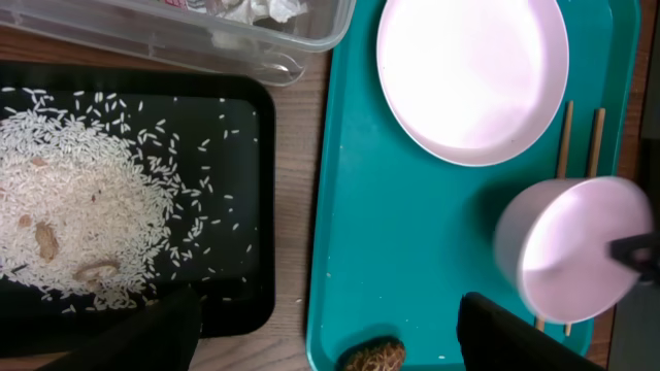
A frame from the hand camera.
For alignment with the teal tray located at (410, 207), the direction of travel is right.
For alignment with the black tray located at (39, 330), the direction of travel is left.
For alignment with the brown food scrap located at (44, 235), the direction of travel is left.
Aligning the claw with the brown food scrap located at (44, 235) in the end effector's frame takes 0.205 m left and 0.064 m down.
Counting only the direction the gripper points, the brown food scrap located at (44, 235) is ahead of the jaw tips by 0.127 m.
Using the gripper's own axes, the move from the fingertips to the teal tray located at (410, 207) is 0.073 m right, 0.080 m down and 0.196 m forward.
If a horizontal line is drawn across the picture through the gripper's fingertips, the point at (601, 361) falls below it.
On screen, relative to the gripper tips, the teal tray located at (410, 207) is higher.
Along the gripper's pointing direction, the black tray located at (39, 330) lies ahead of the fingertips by 0.100 m.
